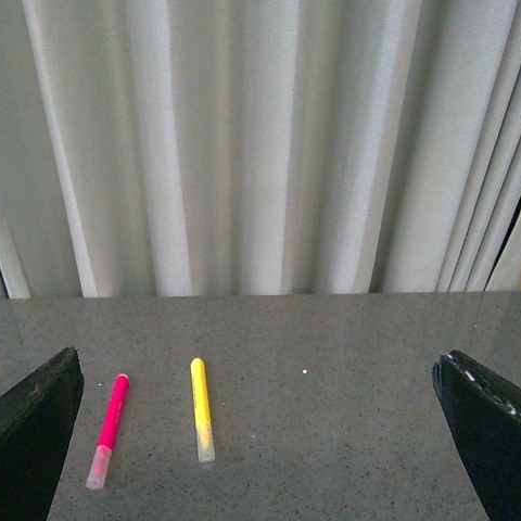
Estimate the straight-line distance from the gripper tips to the pink pen. Answer in cm. Just the number.
37
